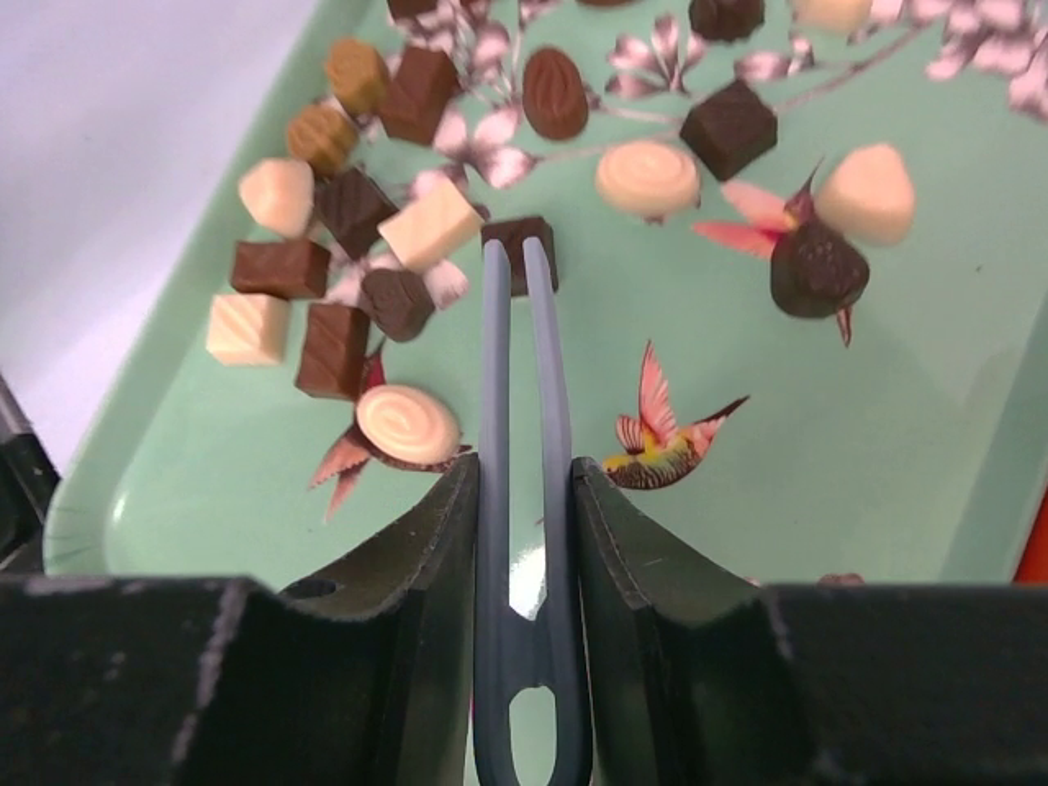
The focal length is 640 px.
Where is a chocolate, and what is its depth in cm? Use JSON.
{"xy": [729, 130], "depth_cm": 22.4}
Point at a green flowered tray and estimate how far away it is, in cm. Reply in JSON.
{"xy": [881, 454], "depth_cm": 21.1}
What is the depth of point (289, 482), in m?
0.243
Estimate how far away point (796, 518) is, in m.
0.212
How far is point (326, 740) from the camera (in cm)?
4.6
